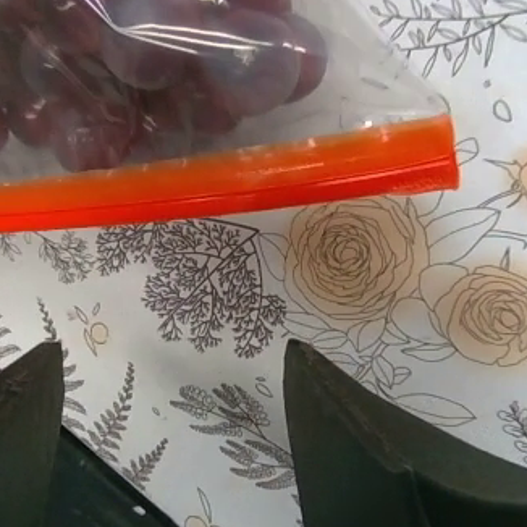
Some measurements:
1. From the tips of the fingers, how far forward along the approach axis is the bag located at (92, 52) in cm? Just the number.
3.7
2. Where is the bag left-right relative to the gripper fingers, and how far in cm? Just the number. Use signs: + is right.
-1.6
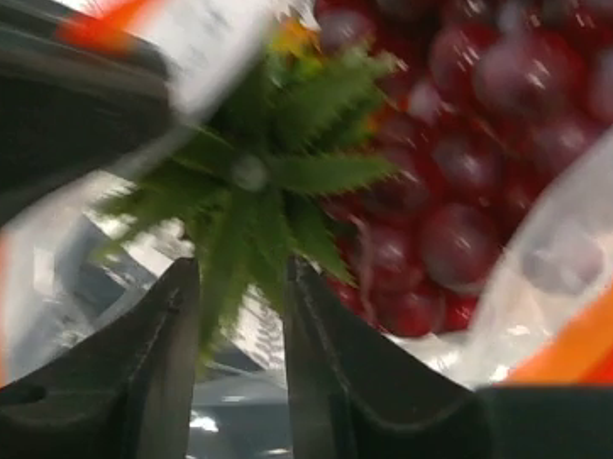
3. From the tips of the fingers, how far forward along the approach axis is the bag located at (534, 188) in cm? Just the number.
1.8
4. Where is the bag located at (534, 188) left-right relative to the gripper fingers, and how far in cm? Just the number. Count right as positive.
6.9
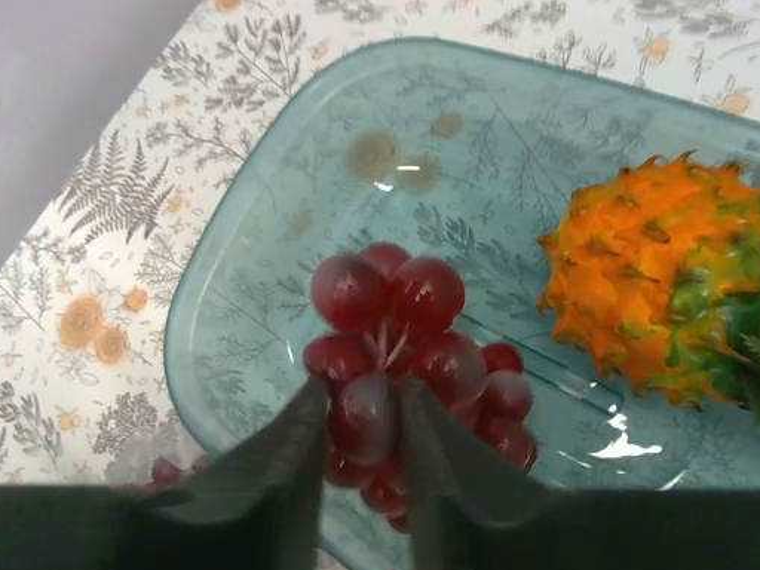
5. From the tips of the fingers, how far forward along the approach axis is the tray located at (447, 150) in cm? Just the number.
24.7
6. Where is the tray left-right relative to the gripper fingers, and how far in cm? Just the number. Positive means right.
5.1
